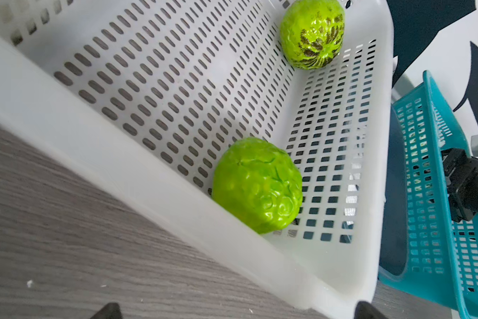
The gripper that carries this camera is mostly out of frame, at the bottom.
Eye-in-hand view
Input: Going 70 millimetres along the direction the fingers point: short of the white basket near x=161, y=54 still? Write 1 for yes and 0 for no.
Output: 1
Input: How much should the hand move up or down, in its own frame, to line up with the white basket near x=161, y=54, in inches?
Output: up by 3.4
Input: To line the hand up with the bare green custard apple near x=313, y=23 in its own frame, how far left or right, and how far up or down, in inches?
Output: right by 3.5, up by 4.5
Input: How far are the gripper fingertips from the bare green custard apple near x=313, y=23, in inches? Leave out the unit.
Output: 11.1
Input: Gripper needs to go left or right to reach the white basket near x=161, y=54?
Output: left
